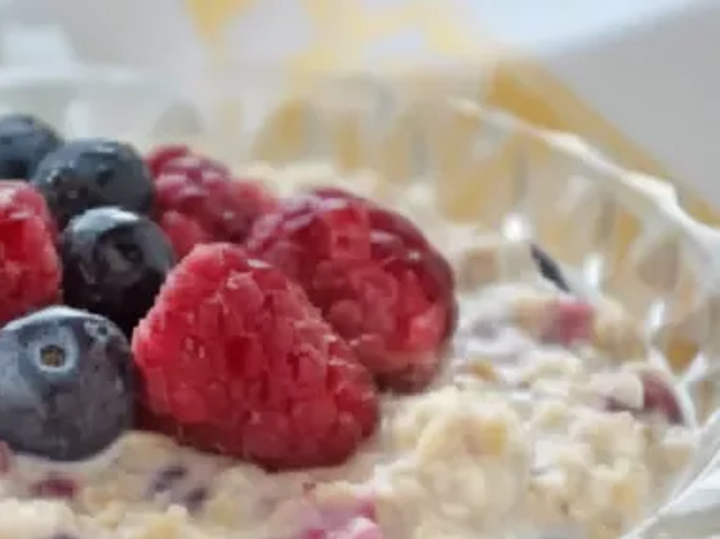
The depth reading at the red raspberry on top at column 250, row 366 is 262 millimetres.
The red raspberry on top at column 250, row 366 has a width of 17 millimetres.
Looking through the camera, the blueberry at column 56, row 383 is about 261 millimetres away.
